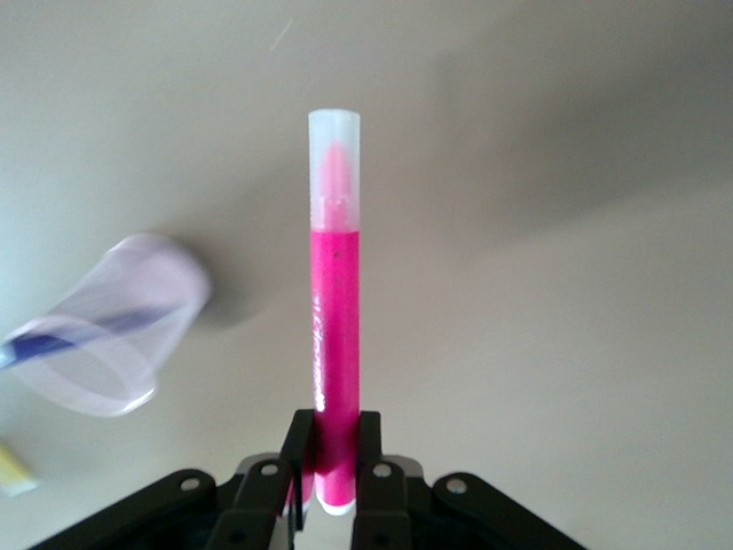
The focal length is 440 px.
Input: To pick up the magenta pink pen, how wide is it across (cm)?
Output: 1.4
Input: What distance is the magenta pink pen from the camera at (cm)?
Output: 12.4
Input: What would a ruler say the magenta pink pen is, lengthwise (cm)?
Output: 12.8
